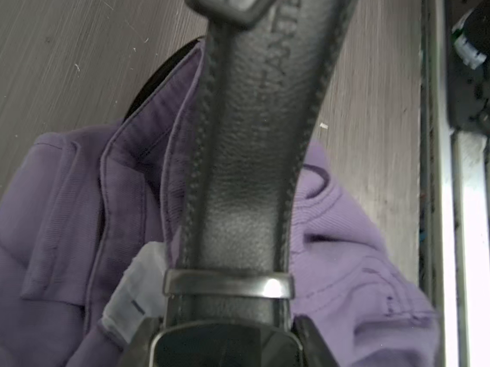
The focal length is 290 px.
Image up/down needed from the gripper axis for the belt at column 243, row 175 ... up
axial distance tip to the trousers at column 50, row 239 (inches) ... 4.4
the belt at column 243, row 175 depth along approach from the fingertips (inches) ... 0.4
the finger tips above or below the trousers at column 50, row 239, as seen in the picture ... below
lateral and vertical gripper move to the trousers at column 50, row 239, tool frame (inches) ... left 5.0, then down 2.0
